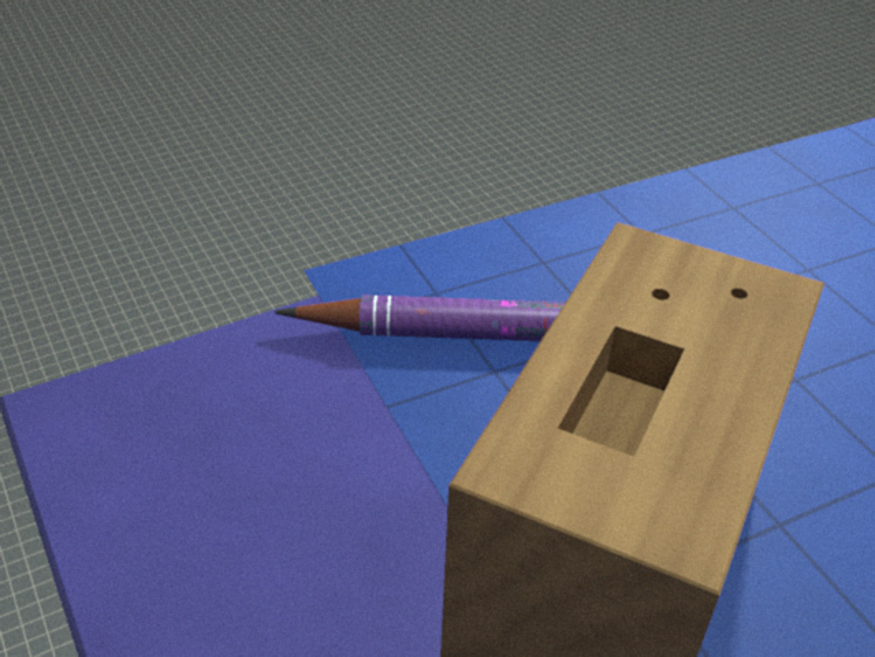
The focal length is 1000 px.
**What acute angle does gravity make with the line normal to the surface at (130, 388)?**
0 deg

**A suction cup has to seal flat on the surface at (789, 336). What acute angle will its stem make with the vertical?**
0 deg

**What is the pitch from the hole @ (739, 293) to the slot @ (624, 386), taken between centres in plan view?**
5 centimeters

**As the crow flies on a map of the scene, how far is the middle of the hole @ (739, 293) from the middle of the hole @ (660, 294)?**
2 centimeters

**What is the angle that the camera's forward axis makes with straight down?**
49 deg

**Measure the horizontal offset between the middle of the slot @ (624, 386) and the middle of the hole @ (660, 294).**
4 centimeters

